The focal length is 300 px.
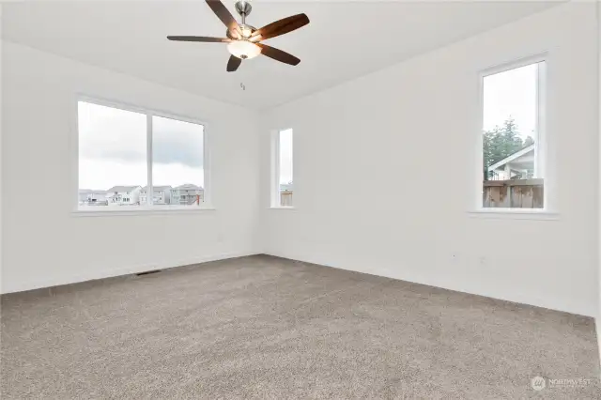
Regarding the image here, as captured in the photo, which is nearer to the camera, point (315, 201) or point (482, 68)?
point (482, 68)

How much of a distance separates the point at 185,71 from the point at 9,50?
173 centimetres

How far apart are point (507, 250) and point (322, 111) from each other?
2982 millimetres

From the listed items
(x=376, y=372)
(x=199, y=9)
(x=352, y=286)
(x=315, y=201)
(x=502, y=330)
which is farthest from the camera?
(x=315, y=201)

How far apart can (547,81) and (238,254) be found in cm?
463

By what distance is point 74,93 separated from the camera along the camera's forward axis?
3.56 metres

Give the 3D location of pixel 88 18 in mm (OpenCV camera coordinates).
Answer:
(-1945, -1669, 2750)

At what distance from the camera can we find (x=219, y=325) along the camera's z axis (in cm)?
229

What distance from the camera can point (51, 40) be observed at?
3.13 metres

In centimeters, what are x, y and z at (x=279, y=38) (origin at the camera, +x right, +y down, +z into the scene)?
(-22, -165, 305)

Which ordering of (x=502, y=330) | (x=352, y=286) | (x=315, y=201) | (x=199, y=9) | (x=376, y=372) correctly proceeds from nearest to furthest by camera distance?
1. (x=376, y=372)
2. (x=502, y=330)
3. (x=199, y=9)
4. (x=352, y=286)
5. (x=315, y=201)

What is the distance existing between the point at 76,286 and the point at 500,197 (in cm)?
463

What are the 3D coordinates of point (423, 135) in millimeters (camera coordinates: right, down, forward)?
(1415, -737, 3430)

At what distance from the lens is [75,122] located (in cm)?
357

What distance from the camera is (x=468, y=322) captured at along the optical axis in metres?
2.32

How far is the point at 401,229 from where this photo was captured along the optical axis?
3.63m

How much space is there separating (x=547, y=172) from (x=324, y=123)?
9.07 ft

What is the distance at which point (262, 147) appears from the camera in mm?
5543

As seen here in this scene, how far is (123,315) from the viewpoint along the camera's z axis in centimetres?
249

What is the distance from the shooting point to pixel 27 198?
323cm

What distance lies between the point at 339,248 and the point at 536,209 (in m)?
2.33

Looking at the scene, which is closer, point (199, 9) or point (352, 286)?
point (199, 9)

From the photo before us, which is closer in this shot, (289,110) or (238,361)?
(238,361)
